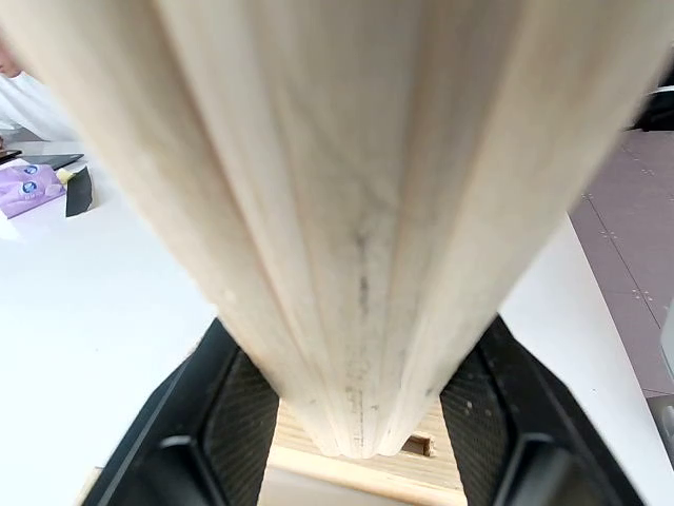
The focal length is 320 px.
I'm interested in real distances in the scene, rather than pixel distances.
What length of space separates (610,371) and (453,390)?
28.2 centimetres

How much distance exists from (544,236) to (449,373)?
3.5 cm

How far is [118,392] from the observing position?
283 millimetres

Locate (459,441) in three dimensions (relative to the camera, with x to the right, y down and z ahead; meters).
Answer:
(0.024, 0.037, 0.070)

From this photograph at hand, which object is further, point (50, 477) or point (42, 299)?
point (42, 299)

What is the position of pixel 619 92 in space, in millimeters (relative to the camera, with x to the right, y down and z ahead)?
(32, -21, 37)

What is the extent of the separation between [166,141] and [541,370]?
0.071 meters

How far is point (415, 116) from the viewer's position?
36mm

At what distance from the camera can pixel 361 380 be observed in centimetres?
6.6

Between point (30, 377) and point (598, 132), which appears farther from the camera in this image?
point (30, 377)

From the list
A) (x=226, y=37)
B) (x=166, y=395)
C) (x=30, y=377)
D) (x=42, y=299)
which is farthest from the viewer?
(x=42, y=299)

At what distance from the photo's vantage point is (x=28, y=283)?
16.62 inches

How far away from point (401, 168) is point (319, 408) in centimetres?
6.2

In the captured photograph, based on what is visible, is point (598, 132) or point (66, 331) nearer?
point (598, 132)

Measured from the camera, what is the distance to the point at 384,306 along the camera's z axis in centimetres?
5.3

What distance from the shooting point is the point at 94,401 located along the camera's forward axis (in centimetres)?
27.8

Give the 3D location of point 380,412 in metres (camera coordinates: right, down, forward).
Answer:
(0.008, 0.034, 0.078)

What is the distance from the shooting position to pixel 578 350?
28.5cm

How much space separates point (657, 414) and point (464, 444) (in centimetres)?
26.8

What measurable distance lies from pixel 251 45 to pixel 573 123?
0.123 feet

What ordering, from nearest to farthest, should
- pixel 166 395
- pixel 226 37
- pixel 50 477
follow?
1. pixel 226 37
2. pixel 166 395
3. pixel 50 477

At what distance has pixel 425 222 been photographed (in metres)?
0.044

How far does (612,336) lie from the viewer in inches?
11.54
